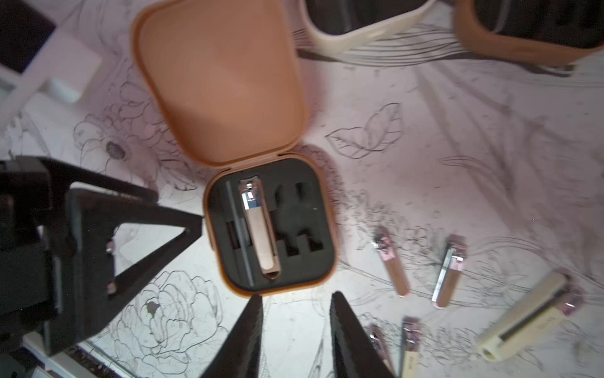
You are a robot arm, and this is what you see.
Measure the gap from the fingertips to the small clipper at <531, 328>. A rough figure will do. 203 mm
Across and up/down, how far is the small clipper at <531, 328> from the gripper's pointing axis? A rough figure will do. 182 mm to the right; 80 mm down
